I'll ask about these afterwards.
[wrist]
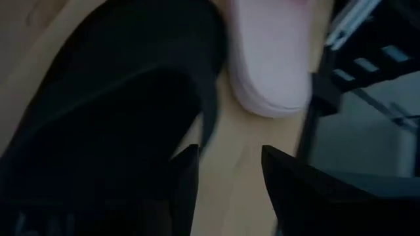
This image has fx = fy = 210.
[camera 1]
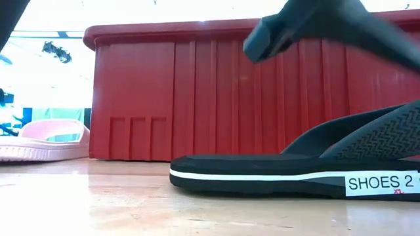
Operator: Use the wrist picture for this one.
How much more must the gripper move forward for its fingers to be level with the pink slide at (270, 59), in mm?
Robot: 107
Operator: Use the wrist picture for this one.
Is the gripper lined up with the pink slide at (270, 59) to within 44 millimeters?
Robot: no
